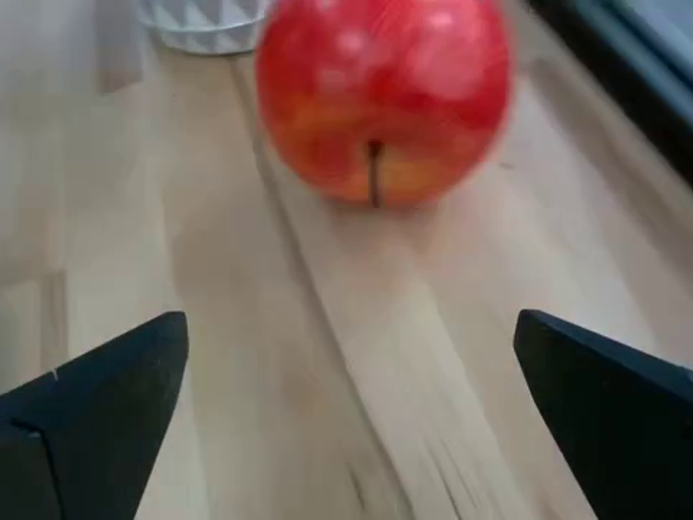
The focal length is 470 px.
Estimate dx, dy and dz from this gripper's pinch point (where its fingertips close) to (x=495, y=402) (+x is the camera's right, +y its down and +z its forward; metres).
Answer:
(0.043, 0.026, 0.042)

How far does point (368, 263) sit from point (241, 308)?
0.170 feet

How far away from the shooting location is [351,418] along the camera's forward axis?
0.15 metres

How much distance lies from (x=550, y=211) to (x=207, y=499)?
6.24 inches

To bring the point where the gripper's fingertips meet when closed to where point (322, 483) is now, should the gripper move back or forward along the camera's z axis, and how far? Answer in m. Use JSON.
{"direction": "forward", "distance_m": 0.037}

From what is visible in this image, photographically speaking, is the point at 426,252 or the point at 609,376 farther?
the point at 426,252

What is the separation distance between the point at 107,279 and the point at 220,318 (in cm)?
5.7

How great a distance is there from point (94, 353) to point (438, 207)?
0.461ft

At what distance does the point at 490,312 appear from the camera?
16.5 cm

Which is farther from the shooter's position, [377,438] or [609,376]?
[377,438]

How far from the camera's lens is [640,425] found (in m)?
0.07

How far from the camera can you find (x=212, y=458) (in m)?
0.15

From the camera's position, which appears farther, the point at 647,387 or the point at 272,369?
the point at 272,369

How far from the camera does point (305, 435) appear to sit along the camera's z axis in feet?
0.50

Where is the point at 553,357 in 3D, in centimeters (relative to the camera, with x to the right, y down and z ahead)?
(4.1, 1.9, 9.6)

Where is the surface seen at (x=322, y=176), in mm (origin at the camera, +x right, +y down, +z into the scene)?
(-9, -30, 170)

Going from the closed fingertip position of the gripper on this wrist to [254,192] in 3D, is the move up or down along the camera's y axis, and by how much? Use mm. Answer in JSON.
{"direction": "up", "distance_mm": 48}

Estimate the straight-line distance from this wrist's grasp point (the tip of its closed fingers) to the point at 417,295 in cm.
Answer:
6.6

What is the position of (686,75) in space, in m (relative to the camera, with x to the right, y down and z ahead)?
(0.144, -0.078, 0.206)

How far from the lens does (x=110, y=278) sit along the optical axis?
19.4cm

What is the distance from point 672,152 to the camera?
19.4 cm

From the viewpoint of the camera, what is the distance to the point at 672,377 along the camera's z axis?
0.07m

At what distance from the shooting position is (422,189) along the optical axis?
0.17 meters

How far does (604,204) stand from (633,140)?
1.37 inches

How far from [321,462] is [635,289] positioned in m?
0.12
